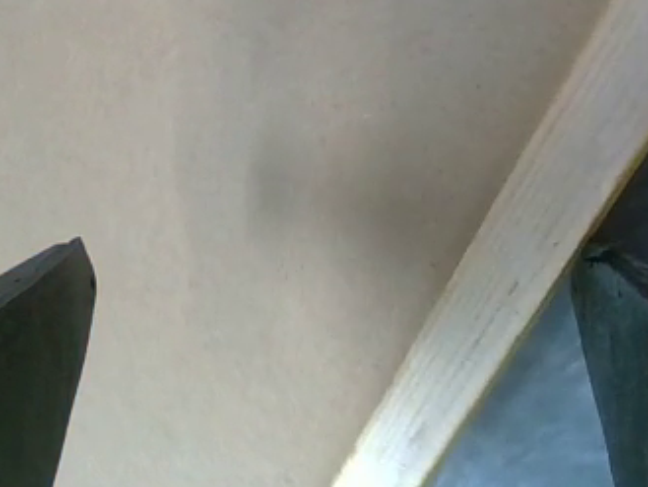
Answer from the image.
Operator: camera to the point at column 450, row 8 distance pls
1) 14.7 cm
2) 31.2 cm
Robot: 1)
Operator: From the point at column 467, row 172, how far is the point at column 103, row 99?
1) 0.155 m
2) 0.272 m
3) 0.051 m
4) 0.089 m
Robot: 4)
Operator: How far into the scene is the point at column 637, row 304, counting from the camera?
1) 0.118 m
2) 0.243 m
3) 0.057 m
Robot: 1)
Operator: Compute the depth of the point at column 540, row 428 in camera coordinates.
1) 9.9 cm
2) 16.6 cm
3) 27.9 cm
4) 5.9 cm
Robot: 2)
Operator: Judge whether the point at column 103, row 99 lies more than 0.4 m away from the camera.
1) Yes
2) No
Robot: 2)
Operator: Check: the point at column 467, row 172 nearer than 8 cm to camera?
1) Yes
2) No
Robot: 2)
